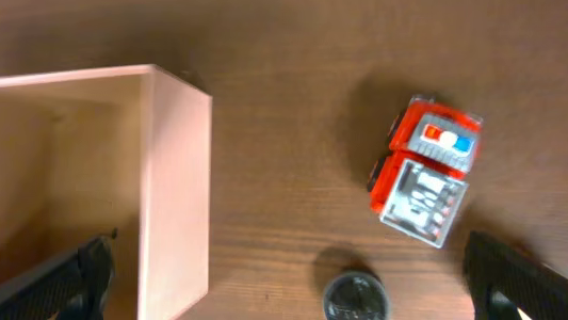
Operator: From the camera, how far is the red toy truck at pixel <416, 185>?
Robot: 212 millimeters
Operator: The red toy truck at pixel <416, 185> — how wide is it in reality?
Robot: 52 millimeters
